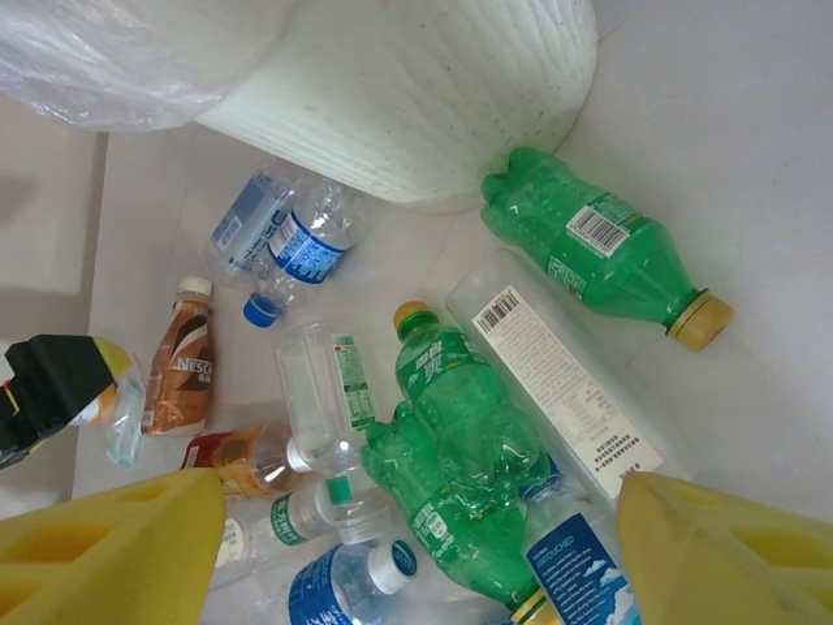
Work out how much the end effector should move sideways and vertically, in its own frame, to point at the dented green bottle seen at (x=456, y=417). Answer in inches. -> right: 0.8, down: 4.4
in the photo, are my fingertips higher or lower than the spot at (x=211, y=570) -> Higher.
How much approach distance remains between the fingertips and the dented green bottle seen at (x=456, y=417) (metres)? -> 0.164
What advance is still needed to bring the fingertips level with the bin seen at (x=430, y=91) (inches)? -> 8.0
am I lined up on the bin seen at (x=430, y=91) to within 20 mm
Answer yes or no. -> No.
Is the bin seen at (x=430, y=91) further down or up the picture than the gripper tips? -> Up.
